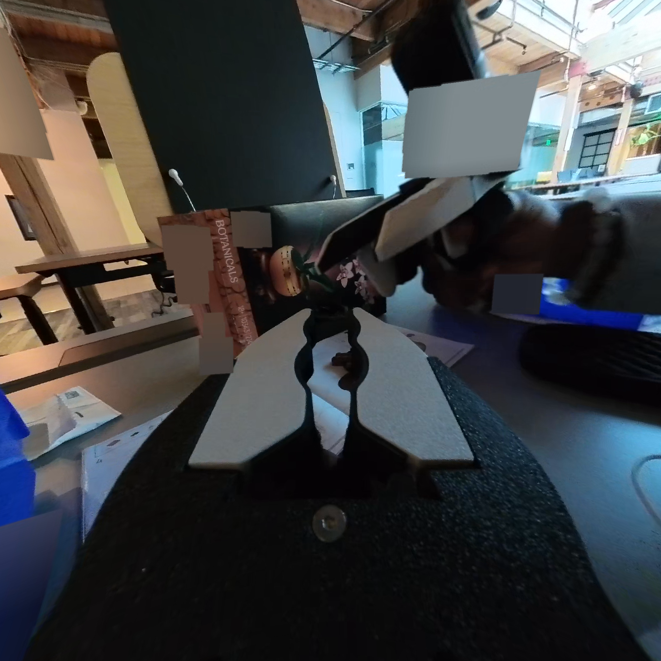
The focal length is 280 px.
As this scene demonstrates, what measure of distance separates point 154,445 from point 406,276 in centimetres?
17.6

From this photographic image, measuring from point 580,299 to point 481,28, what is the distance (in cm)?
591.3

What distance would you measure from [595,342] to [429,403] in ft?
1.106

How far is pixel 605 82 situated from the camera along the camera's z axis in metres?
4.903

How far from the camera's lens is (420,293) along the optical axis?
1.881 ft

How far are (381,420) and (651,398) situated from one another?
303 millimetres

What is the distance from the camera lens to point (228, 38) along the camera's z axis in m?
0.394

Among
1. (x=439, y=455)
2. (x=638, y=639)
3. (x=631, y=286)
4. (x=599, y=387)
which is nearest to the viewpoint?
(x=439, y=455)

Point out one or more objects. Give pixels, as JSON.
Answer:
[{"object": "small dark brick assembly", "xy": [346, 360]}]

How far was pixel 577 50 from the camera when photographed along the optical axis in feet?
14.383

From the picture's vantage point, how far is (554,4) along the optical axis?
3906 mm

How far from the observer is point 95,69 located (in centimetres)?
31.9

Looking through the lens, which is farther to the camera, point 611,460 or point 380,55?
point 380,55

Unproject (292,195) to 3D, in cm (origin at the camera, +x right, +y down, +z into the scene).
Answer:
(-6.2, -22.1, 45.5)

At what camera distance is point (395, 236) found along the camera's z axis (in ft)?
0.387

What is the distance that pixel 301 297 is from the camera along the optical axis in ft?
1.216

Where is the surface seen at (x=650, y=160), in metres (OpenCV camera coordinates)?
(4.997, -2.647, 4.330)

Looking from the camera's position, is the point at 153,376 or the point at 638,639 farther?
the point at 153,376
